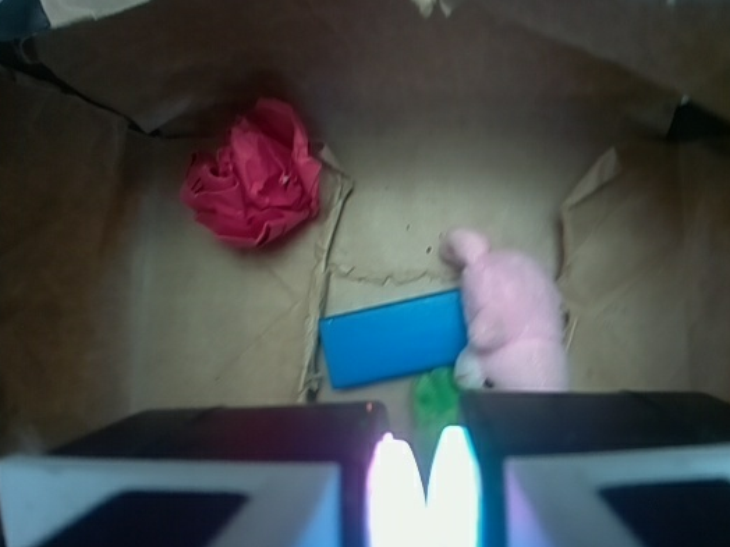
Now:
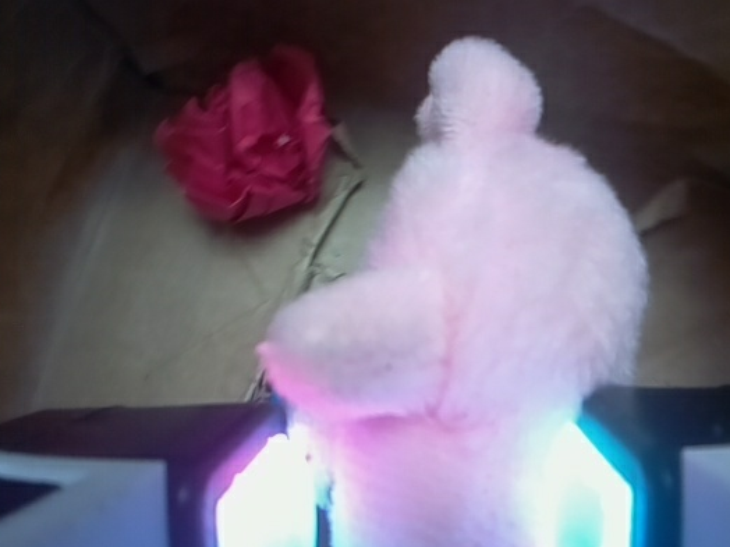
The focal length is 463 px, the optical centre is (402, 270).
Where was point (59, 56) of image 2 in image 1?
[80, 143]
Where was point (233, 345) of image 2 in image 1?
[278, 341]
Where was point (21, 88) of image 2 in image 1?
[58, 178]
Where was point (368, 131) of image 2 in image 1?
[347, 140]
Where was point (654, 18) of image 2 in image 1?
[566, 31]
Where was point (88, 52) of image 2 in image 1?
[101, 132]
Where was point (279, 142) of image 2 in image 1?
[281, 181]
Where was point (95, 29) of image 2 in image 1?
[102, 112]
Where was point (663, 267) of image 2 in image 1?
[610, 217]
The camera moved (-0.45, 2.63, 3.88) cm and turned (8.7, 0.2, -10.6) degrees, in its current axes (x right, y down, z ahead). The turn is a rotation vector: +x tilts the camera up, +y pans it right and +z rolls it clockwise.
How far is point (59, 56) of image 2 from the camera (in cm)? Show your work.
In image 1: (80, 143)
Lens distortion: too large to triangulate
Depth ≈ 14.6 cm
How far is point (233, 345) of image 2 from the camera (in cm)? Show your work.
In image 1: (278, 341)
Lens distortion: small
Without the rotation = (278, 341) rotated by (-8.7, -0.2, 10.6) degrees = (254, 390)
Disparity in y = 390 - 345 = 45 px
Pixels from centre = 390 - 270 = 120 px
Depth = (focal length · move down - pixels from centre · move ahead) / disparity = (463 · 2.63 - 120 · 3.88) / 45 = (1217.69 - 465.6) / 45 = 752.09 / 45 = 16.7 cm
